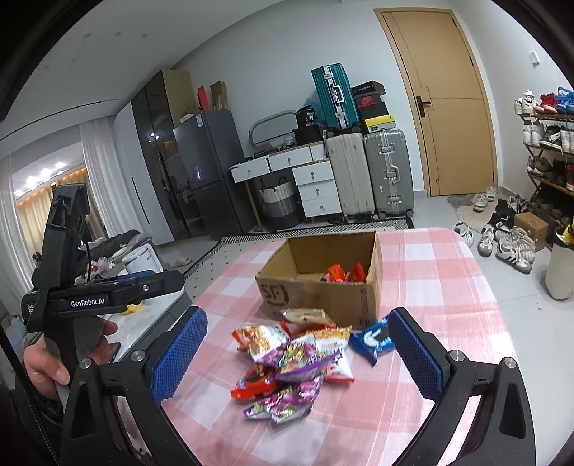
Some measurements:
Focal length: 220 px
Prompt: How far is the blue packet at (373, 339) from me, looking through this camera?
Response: 319mm

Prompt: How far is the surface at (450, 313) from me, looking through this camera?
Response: 334mm

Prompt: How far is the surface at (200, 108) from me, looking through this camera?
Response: 2340mm

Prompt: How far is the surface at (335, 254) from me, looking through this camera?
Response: 524mm

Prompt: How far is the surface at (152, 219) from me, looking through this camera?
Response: 3162mm

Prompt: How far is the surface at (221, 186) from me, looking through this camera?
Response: 2473mm

